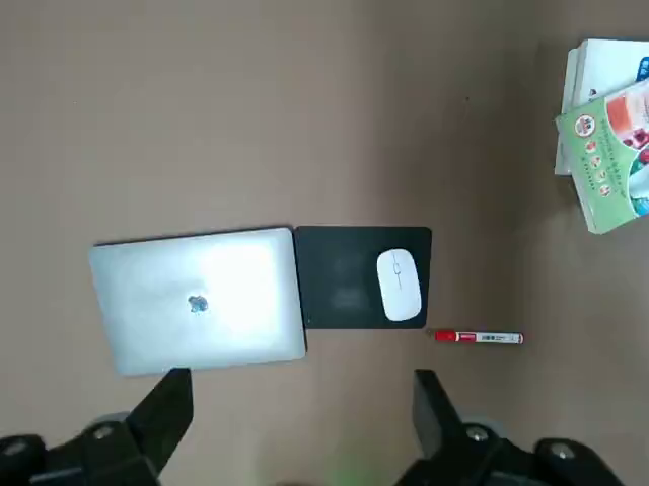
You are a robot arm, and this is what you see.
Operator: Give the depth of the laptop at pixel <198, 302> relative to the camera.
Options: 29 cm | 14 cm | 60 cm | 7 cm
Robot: 60 cm
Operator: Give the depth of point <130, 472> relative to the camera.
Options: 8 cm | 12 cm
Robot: 8 cm
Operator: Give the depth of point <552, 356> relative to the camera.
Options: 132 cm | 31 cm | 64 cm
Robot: 64 cm
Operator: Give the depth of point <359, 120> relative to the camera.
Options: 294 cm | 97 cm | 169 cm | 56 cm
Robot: 56 cm
